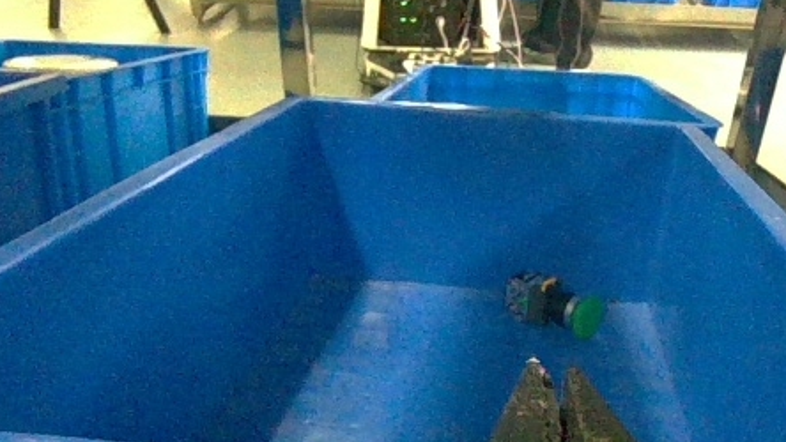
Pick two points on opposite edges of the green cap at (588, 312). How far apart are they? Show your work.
True size ≈ 3.7 cm
Edges: (576, 336), (596, 297)
Size in pixels = √((596 − 576)² + (336 − 297)²) = 44 px
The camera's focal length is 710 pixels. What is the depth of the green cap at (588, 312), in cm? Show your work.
Distance from the camera = focal length × true size ÷ size in pixels = 710 × 3.7 ÷ 44 = 59.7 cm
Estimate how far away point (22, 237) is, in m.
0.29
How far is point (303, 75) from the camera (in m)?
1.00
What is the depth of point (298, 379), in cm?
51.4
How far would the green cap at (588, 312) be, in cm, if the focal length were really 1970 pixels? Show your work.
Distance from the camera = focal length × true size ÷ size in pixels = 1970 × 3.7 ÷ 44 = 165.7 cm
